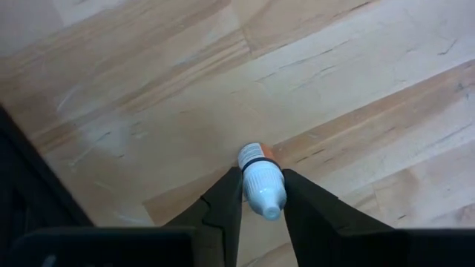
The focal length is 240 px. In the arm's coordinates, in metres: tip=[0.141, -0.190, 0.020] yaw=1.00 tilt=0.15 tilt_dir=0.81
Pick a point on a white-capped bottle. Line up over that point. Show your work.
White-capped bottle: pixel (264, 188)
Spot straight below the gripper: (261, 177)
Offset right in the image ≈ -0.003 m
Offset up in the image ≈ 0.007 m (measured parallel to the ground, though from here the point appears below the landing spot)
Image right, in the arm's axes = (cos(yaw), sin(yaw)) = (cos(1.00), sin(1.00)) = (0.540, 0.841)
Image up, in the arm's axes = (-sin(yaw), cos(yaw)) = (-0.841, 0.540)
Move = offset right × image right + offset up × image up = -0.003 × (0.540, 0.841) + 0.007 × (-0.841, 0.540) = (-0.008, 0.001) m
New position = tip + move = (0.141, -0.190) + (-0.008, 0.001) = (0.133, -0.189) m
Length of the move = √((-0.008)² + 0.001²) = 0.008 m
Lined up before moving (within 0.02 m)? 0.008 < 0.02, so yes
